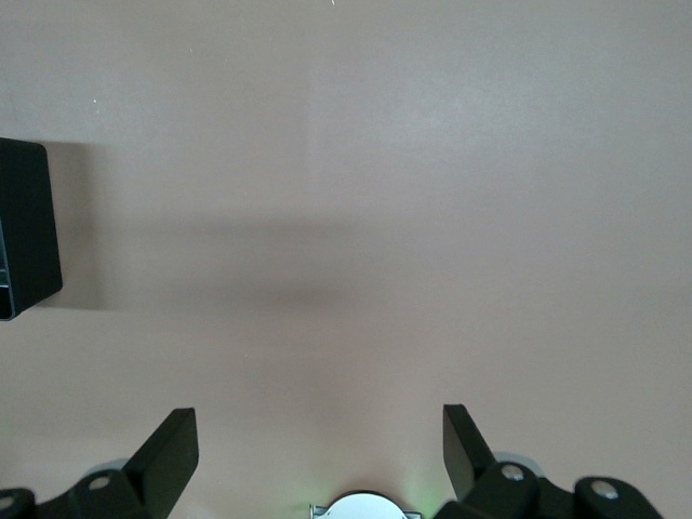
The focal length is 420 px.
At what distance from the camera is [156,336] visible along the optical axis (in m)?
0.66

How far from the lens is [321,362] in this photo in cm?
65.0

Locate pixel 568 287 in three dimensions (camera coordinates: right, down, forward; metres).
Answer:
(0.313, 0.037, 0.594)

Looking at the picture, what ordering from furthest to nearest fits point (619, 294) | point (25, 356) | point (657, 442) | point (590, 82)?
point (25, 356) > point (657, 442) > point (619, 294) > point (590, 82)

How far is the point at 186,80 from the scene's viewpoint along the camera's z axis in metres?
0.56

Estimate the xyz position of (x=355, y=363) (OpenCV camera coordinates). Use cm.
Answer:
(1.0, 15.9, 64.7)

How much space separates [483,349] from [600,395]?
0.634 ft

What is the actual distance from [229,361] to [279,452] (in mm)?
180

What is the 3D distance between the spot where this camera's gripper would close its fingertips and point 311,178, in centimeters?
45.7

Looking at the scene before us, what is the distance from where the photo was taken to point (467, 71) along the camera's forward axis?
0.54 m

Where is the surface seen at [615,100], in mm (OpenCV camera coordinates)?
(343, -207, 532)

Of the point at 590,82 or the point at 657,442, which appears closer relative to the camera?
the point at 590,82

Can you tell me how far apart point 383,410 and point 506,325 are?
0.761ft

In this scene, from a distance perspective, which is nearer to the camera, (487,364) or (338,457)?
(487,364)

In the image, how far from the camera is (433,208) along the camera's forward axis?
1.908 feet

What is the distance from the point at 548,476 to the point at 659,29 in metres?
0.65

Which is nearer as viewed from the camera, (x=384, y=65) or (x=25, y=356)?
(x=384, y=65)

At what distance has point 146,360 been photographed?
2.208 feet

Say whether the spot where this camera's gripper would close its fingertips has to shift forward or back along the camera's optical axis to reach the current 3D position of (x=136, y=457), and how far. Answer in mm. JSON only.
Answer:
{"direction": "back", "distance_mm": 48}

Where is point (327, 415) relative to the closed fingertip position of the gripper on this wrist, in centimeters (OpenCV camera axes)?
(-2.4, 18.9, 50.9)

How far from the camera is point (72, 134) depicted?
0.59 meters

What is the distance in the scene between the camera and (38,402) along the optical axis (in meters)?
0.71

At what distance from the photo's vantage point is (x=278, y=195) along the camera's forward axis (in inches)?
23.35

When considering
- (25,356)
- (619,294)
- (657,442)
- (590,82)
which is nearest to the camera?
(590,82)

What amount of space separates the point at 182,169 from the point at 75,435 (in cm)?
51.0

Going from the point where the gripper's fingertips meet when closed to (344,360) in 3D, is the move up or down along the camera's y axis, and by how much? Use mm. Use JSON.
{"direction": "down", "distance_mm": 94}

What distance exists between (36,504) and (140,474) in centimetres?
2.3
